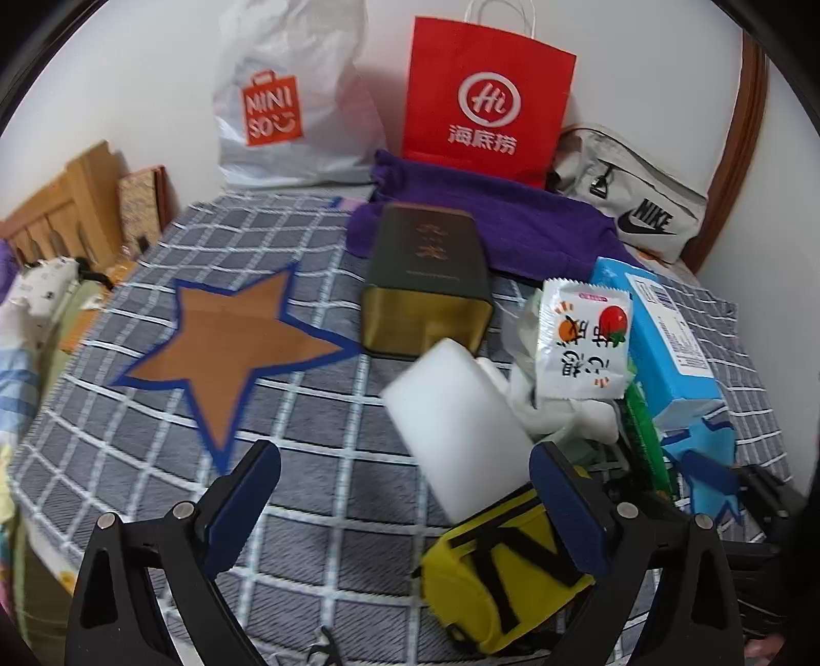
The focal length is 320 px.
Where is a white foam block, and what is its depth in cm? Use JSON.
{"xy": [457, 425], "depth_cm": 14.5}
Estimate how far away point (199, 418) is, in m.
0.167
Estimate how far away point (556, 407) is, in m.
0.144
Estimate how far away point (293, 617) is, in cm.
10.7
